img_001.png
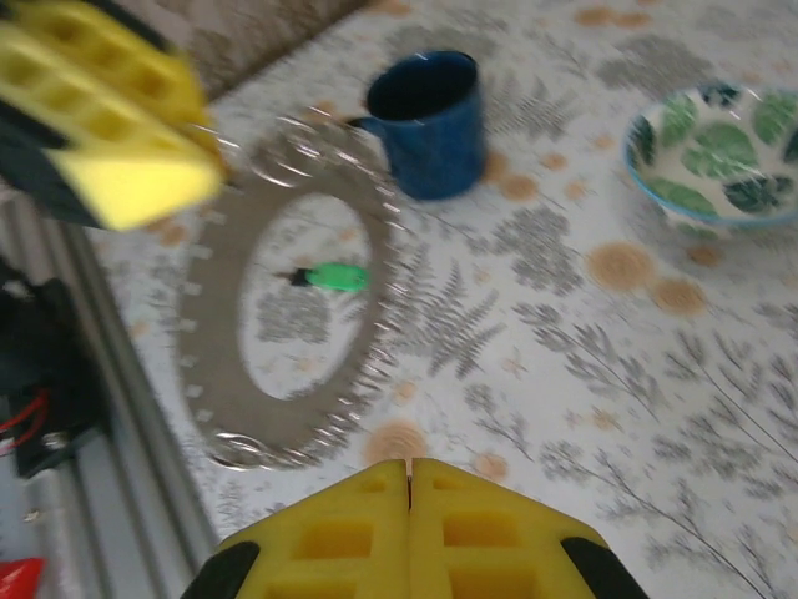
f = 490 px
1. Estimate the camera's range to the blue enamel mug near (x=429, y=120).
33.3 centimeters
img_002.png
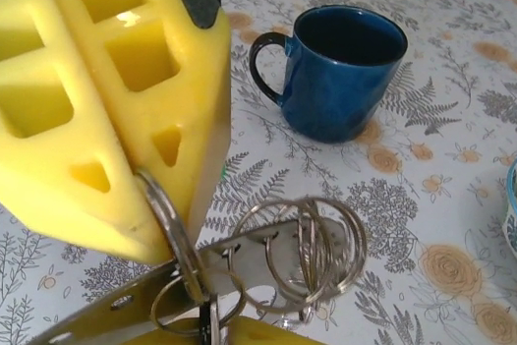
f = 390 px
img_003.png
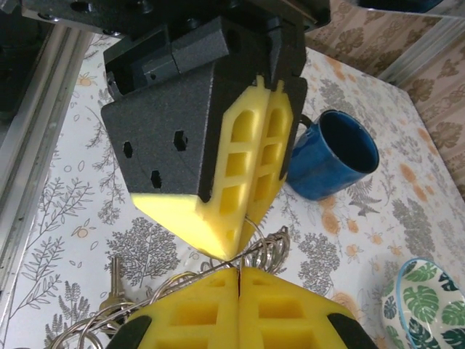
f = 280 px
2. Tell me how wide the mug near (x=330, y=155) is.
7.9 centimeters
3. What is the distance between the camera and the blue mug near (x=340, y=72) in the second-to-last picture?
28.0 centimeters
